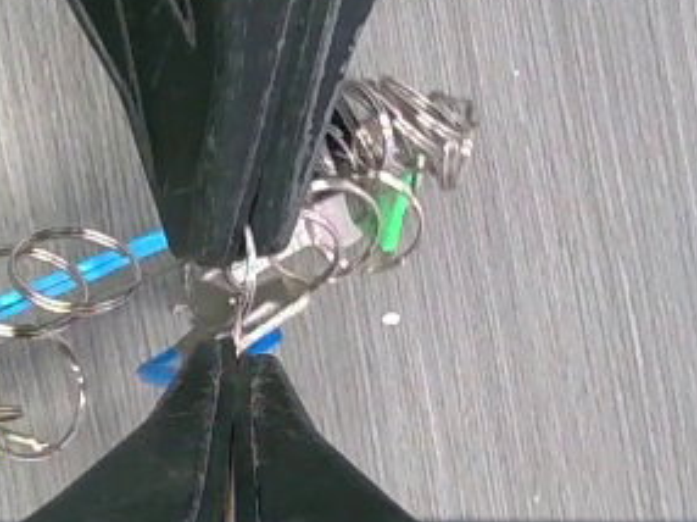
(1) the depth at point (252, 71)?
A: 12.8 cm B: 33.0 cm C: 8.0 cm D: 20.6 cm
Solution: A
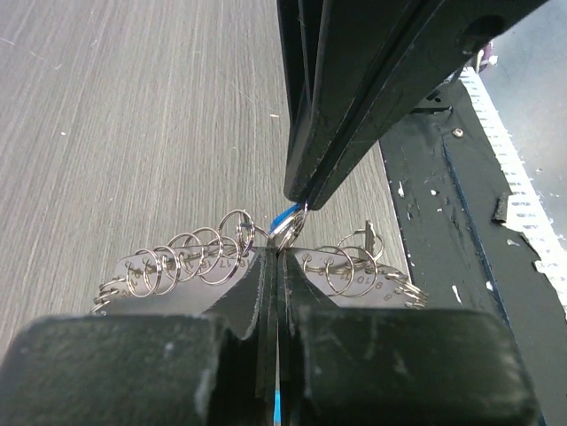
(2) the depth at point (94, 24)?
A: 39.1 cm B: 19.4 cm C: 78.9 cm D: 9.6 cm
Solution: A
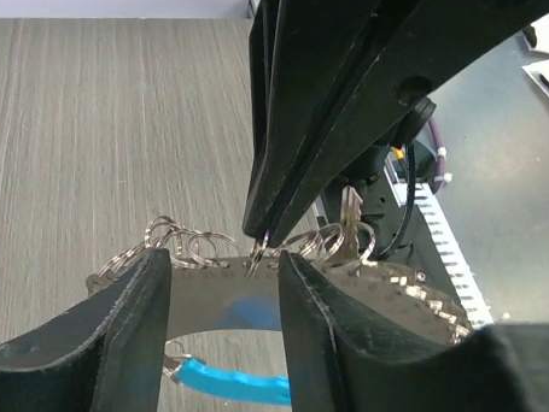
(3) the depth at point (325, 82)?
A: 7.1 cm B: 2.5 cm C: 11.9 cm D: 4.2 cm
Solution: C
